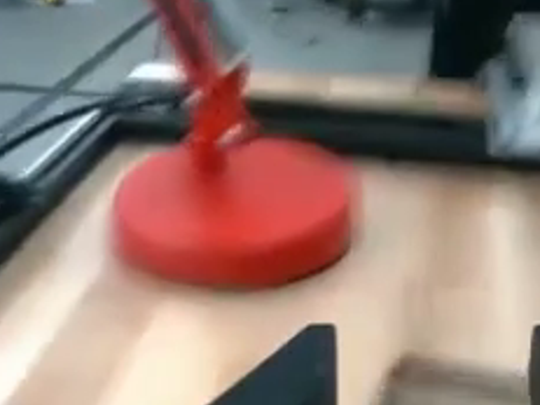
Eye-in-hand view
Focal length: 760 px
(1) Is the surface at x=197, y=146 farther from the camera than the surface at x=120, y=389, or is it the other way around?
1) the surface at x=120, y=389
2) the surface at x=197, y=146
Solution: 2
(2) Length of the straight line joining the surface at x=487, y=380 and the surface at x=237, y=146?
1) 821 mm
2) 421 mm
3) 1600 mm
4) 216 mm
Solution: 4
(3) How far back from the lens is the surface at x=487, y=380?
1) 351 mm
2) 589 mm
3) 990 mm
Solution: 1
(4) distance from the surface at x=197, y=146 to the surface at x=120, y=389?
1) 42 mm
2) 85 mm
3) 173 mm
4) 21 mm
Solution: 3
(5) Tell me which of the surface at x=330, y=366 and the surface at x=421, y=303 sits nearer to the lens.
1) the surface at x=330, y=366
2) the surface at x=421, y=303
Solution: 1
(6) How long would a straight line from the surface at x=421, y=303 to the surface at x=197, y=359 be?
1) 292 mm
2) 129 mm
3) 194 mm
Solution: 2
